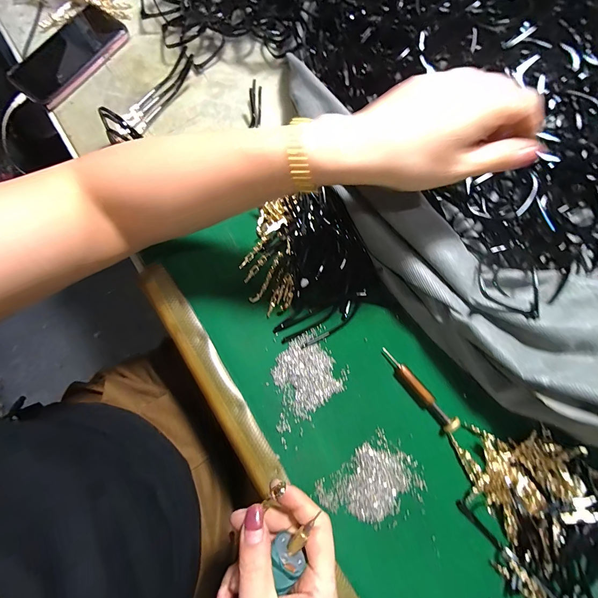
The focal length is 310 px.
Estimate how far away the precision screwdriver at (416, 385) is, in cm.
31.2
